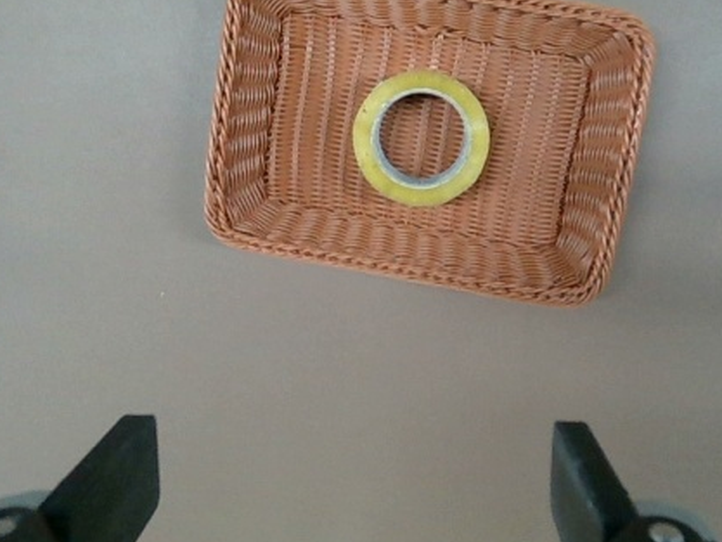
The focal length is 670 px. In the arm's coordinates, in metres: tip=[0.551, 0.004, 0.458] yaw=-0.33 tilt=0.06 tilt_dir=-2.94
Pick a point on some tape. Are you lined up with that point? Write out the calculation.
Tape: pixel (411, 189)
Where the gripper would land: (411, 214)
Gap right in the image ≈ 0.001 m
Gap up in the image ≈ 0.027 m
Image right, in the arm's axes = (cos(yaw), sin(yaw)) = (cos(-0.33), sin(-0.33)) = (0.946, -0.324)
Image up, in the arm's axes = (-sin(yaw), cos(yaw)) = (0.324, 0.946)
Move = gap right × image right + gap up × image up = 0.001 × (0.946, -0.324) + 0.027 × (0.324, 0.946) = (0.010, 0.025) m
Goal = tip + move = (0.551, 0.004) + (0.010, 0.025) = (0.561, 0.029) m
Length of the move = √(0.010² + 0.025²) = 0.027 m
Lined up (within 0.02 m)? 0.027 ≥ 0.02, so no
